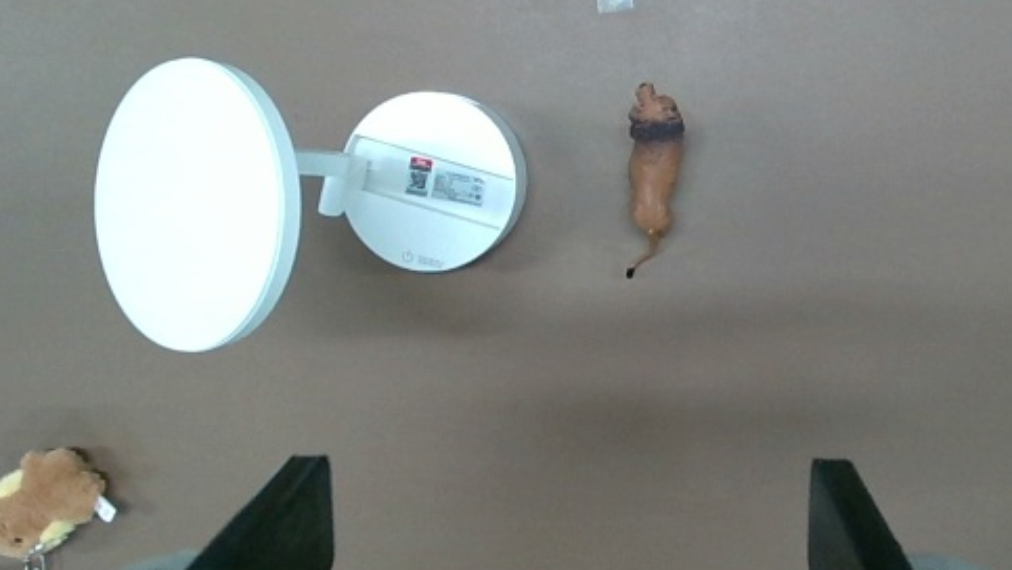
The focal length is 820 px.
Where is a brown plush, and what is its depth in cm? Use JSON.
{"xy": [38, 499], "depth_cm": 55.7}
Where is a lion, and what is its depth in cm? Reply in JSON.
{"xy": [656, 181], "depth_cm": 49.5}
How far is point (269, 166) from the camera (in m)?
0.302
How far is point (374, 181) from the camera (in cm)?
52.8
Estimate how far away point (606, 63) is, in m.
0.548
